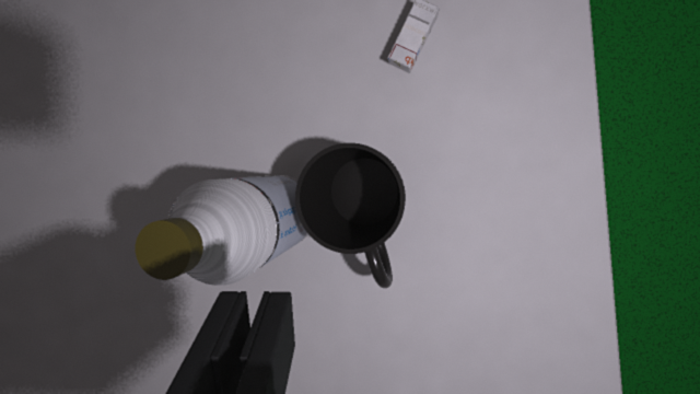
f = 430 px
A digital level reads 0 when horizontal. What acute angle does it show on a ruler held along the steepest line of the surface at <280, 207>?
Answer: 90°
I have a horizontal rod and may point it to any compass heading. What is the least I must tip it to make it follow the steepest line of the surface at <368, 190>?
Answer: 0°
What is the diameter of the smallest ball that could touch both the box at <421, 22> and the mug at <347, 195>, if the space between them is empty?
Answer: 0.075 m
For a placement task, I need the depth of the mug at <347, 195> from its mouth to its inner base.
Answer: 0.086 m
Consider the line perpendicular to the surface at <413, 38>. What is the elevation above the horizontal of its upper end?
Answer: 90°
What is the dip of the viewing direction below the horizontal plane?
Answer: 80°
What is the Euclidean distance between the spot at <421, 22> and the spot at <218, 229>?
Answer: 0.234 m
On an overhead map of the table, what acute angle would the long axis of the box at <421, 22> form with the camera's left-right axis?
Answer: 64°
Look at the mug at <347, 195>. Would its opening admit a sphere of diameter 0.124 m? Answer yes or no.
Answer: No
